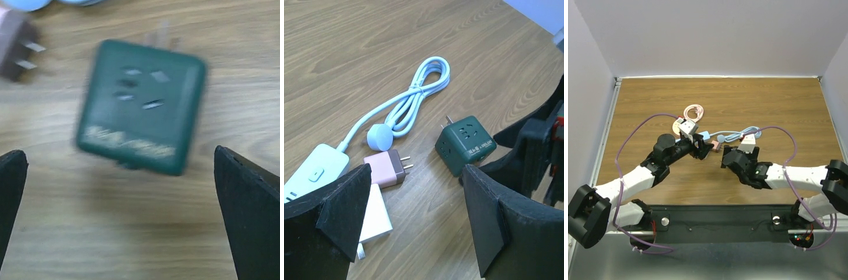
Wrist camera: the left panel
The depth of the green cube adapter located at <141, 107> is 5.9 in.
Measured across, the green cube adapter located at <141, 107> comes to 2.1 in.
